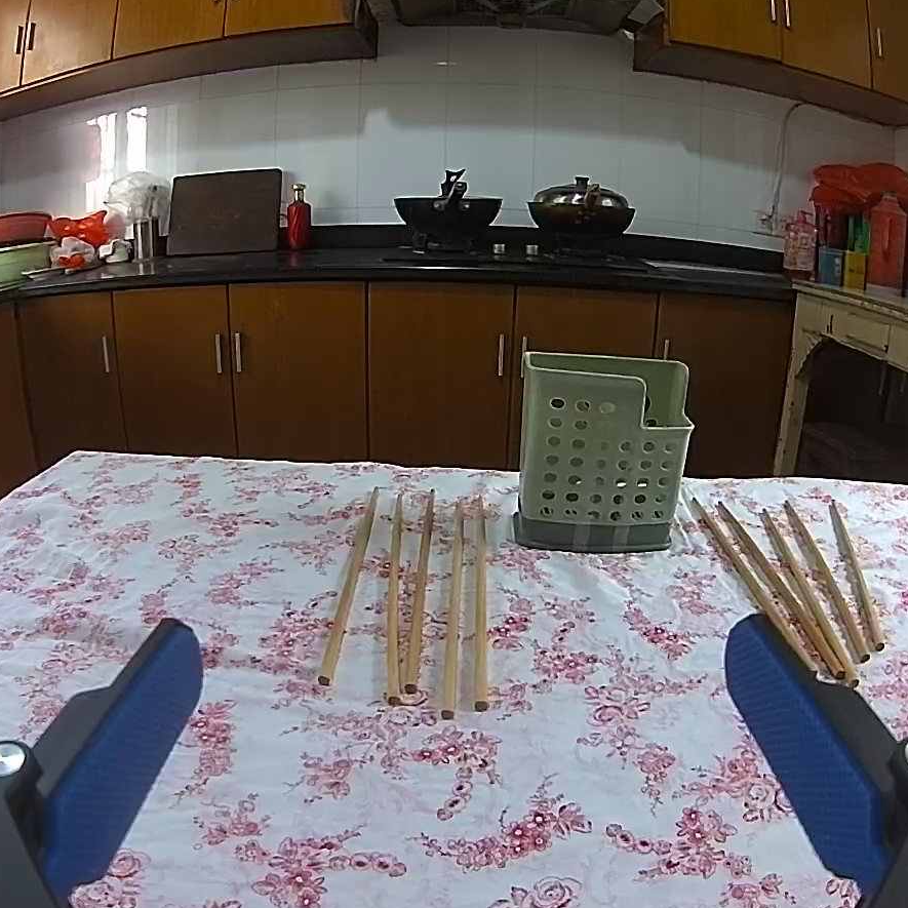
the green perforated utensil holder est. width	5.0in
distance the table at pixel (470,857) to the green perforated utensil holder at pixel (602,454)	11.9in
